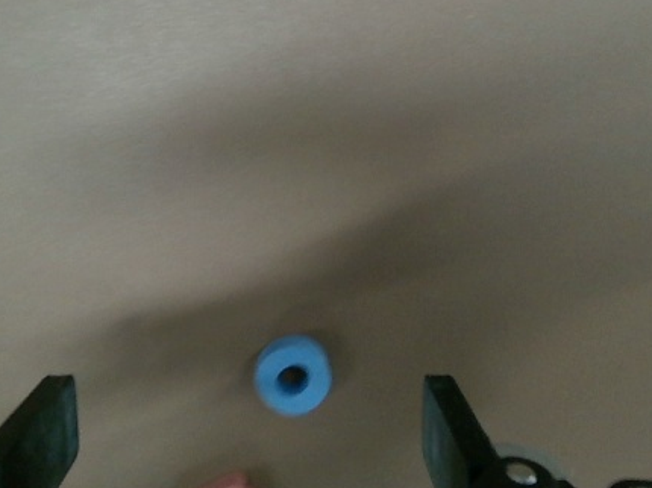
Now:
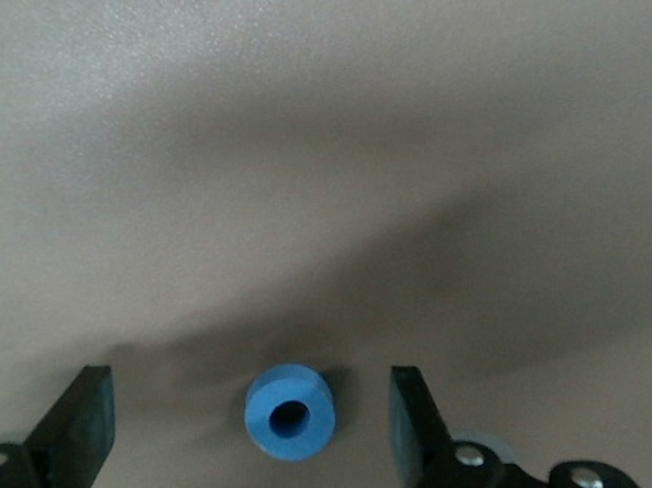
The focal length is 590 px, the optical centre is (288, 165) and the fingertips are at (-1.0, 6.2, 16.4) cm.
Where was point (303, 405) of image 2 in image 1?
[305, 368]
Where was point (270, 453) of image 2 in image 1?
[275, 410]
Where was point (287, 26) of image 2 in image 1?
[293, 40]
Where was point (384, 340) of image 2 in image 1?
[383, 306]
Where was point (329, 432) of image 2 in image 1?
[327, 390]
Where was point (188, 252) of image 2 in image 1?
[200, 235]
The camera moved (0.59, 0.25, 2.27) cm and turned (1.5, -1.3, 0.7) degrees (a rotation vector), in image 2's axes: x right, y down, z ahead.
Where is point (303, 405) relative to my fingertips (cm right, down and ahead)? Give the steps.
Same point in image 1: (305, 368)
Lens distortion: small
With the camera's turn undone = (305, 368) rotated by (-1.5, 1.3, -0.7) degrees = (321, 385)
Parallax in y = 385 - 405 = -20 px
Pixels from centre = 385 - 165 = 220 px
Depth = (focal length * move down - pixels from centre * move ahead) / parallax = (590 * 0.25 - 220 * 2.27) / (-20) = (147.5 - 499.4) / (-20) = -351.9 / (-20) = 17.6 cm
Right of the camera = (x - centre x) * depth / focal length = (303 - 288) * 17.6 / 590 = 0.4 cm
Down from the camera = (y - centre y) * depth / focal length = (405 - 165) * 17.6 / 590 = 7.2 cm
From the fingertips = (right, down, depth) - fingertips = (0.4, 7.2, 17.6) - (-1.0, 6.2, 16.4) = (1.4, 1.0, 1.2) cm
If I closed now, would that point be between the fingertips? maybe
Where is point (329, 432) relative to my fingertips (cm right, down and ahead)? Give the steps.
Same point in image 1: (327, 390)
Lens distortion: small, but the point shifts too little to triangulate reliably
Estimated depth: about 16.4 cm
Right of the camera = (x - centre x) * depth / focal length = (329 - 288) * 16.4 / 590 = 1.1 cm
Down from the camera = (y - centre y) * depth / focal length = (432 - 165) * 16.4 / 590 = 7.4 cm
From the fingertips = (right, down, depth) - fingertips = (1.1, 7.4, 16.4) - (-1.0, 6.2, 16.4) = (2.1, 1.2, 0.0) cm
If I closed now, would that point be between the fingertips? maybe
